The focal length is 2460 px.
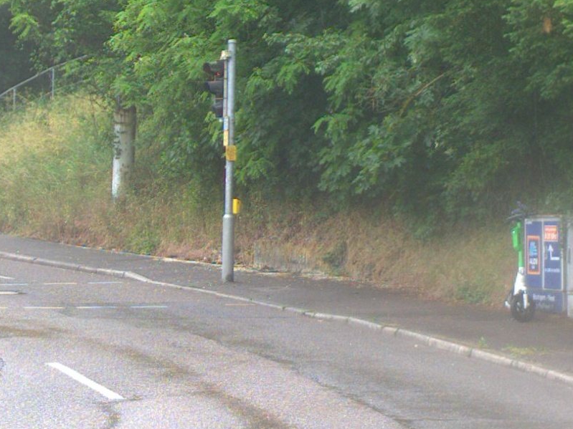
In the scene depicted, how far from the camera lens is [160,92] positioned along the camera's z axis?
4024 centimetres

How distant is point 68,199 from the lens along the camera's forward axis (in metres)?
43.4

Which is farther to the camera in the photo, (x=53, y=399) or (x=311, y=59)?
(x=311, y=59)

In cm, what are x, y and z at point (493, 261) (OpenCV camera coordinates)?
(256, 57, 3066)

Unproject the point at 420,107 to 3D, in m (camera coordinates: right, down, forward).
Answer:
(2.04, -1.63, 37.60)

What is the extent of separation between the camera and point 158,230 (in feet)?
133

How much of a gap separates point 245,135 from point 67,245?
788cm

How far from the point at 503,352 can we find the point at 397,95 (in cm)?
864

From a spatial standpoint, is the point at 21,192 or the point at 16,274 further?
the point at 21,192

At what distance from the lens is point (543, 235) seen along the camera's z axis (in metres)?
26.8

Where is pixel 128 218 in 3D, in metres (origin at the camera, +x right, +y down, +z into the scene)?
(-2.66, 0.07, 41.35)

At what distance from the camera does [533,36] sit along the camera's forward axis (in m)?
24.3

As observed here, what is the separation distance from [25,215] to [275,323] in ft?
57.3

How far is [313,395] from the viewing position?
1923cm

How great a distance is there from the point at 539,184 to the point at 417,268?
2824 millimetres

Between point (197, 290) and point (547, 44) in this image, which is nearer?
point (547, 44)

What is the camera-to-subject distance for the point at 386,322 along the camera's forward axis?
26.8 meters

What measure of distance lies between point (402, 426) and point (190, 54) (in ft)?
65.1

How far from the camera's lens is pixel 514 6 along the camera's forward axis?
2574 cm

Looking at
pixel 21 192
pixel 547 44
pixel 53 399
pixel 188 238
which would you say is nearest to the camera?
pixel 53 399

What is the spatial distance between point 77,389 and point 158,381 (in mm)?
893

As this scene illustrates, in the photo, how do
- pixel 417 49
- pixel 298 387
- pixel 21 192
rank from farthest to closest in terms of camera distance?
pixel 21 192 → pixel 417 49 → pixel 298 387

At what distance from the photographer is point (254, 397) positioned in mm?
18991
